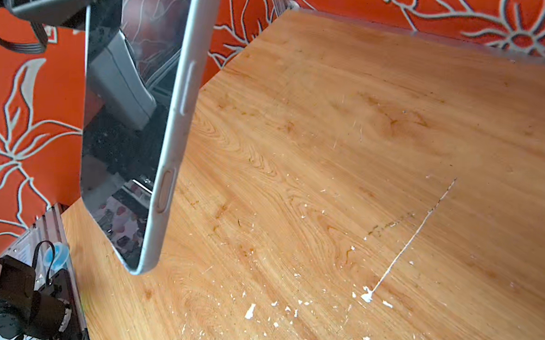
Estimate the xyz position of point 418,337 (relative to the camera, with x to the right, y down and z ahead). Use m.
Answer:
(0.142, 0.159, 0.324)

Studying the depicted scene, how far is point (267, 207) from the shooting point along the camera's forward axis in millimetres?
476

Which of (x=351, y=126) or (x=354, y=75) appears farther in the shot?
(x=354, y=75)

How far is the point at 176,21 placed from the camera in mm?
103

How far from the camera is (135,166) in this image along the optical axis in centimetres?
13.0

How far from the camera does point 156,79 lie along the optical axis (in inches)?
4.47

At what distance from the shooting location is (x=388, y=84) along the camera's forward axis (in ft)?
1.797

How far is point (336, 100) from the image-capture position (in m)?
0.565

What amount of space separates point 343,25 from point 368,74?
0.540 ft

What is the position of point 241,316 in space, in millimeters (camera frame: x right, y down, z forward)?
(-42, 178, 385)

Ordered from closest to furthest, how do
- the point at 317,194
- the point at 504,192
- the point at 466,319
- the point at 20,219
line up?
the point at 466,319 → the point at 504,192 → the point at 317,194 → the point at 20,219

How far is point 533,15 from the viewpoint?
19.20 inches

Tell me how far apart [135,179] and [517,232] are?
0.388m

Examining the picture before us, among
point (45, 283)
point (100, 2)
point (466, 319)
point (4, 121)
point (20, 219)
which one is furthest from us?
point (20, 219)

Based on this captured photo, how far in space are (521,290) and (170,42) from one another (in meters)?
0.378

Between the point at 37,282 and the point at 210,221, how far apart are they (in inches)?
15.03

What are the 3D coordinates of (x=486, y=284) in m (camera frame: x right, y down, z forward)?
(0.207, 0.109, 0.339)

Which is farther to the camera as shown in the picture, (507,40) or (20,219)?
(20,219)

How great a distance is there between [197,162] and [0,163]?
425 mm

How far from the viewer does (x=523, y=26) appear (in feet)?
1.653

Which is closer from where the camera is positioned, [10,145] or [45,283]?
[45,283]

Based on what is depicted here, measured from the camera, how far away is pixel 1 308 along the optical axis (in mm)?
348

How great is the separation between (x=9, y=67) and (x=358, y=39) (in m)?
0.657
